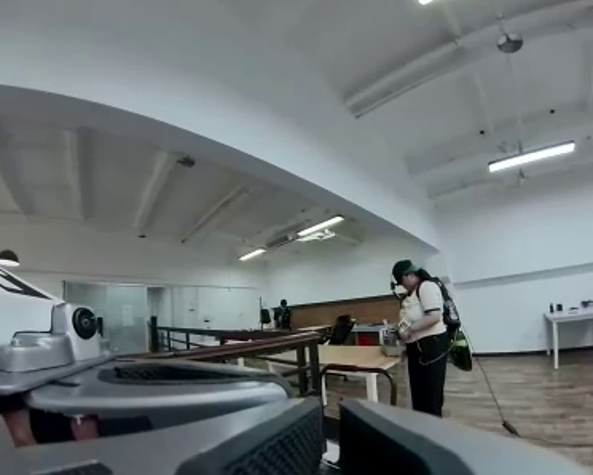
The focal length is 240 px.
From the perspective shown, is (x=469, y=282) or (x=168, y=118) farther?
(x=469, y=282)

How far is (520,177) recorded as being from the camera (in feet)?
9.64

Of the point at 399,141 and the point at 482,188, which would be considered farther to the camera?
the point at 482,188

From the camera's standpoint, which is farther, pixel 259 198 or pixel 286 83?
pixel 259 198

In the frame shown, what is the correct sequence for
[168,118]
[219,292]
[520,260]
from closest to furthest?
[168,118] → [520,260] → [219,292]

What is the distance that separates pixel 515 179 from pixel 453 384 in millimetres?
3531

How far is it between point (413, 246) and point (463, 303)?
1579 millimetres

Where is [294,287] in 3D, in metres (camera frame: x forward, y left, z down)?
(6.674, 0.080, 1.409)

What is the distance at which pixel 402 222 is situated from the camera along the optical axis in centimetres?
303.3

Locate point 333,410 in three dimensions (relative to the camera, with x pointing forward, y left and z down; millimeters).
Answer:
(2274, -400, 1963)

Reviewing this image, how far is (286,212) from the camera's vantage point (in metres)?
5.57

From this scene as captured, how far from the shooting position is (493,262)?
11.536 ft

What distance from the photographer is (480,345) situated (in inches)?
134.01

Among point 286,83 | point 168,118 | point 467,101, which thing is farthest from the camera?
point 467,101

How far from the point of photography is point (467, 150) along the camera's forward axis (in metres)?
3.06

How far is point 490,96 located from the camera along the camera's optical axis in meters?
2.27

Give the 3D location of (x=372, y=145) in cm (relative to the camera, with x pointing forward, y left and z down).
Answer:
(292.8, -92.8, -118.1)

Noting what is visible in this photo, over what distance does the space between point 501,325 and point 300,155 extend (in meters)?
4.40

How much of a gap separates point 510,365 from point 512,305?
1.14 meters

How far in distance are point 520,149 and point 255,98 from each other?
3.53 metres

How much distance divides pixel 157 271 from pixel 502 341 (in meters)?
8.08

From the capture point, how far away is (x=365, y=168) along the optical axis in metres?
2.62

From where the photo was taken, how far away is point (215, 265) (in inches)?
258.16
